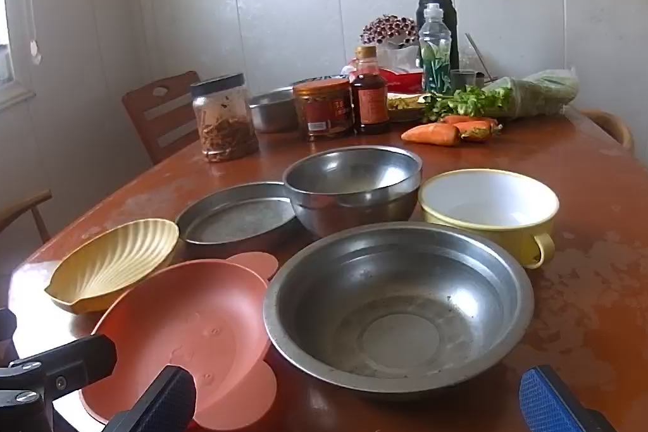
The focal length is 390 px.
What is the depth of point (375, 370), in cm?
21.6
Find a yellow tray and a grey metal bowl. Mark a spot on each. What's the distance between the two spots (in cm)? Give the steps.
Yellow tray: at (91, 277), depth ≈ 32.5 cm
Grey metal bowl: at (390, 309), depth ≈ 25.8 cm
Gap in the image plane ≈ 29.1 cm
Depth gap = 32.5 - 25.8 = 6.7 cm
Straight-line distance = sqrt(gap in the image plane^2 + depth gap^2) = sqrt(29.1^2 + 6.7^2) = 29.9 cm
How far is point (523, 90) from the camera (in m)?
0.632
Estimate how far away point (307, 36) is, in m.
1.249
